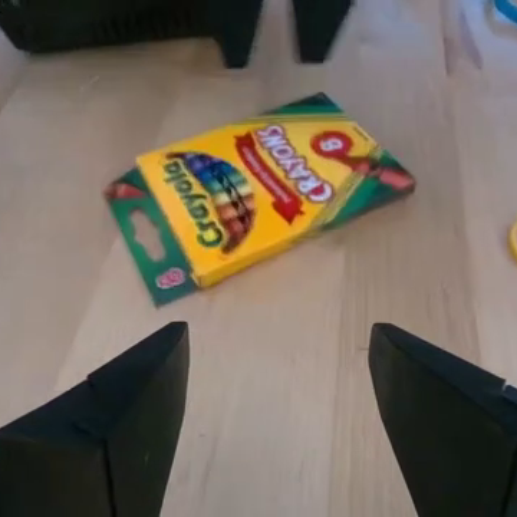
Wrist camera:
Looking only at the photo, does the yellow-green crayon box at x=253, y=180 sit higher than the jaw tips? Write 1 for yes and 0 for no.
1.
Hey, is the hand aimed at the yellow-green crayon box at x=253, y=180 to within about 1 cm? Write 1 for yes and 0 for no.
0
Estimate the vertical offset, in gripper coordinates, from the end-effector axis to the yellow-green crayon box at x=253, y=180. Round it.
It's 2 cm up in the gripper's frame.
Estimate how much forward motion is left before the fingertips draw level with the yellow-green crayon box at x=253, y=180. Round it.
Something like 10 cm.
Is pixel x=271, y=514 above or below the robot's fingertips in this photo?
In the photo, pixel x=271, y=514 is below the robot's fingertips.
